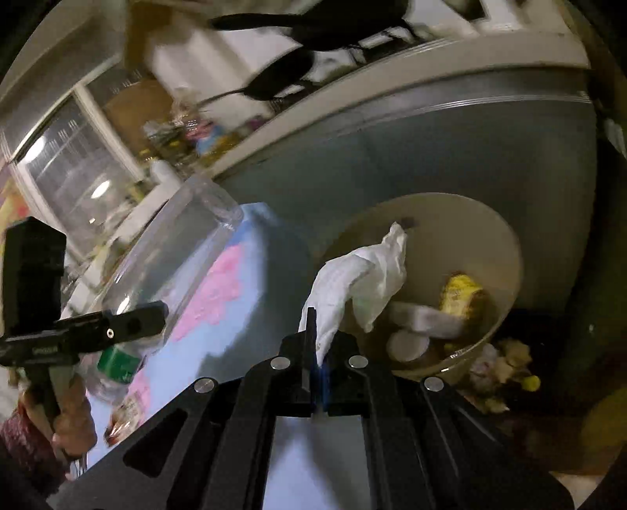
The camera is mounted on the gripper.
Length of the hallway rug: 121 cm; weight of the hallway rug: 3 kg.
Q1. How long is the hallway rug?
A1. The hallway rug is 121 cm long.

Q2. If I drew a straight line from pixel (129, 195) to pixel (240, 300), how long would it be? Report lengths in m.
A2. 1.45

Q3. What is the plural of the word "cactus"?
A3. Cacti or cactuses

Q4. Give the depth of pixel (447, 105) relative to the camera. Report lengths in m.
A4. 0.23

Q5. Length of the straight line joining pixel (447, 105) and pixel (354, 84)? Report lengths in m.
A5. 0.14

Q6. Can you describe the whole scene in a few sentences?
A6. The view is tilted, with a black gripper at the bottom holding a white tissue near a round bin that contains some trash. On the left, a hand holds another black device beside a clear plastic container and a light blue surface with pink patches. A cluttered counter with dark pans runs along the top, and there are window panes at the upper left.

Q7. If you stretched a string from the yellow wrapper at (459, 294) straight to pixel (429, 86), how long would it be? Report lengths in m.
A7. 0.27

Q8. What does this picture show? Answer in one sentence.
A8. A black gripper holds a crumpled white tissue in front of an open bin with trash in it, in a cluttered room.

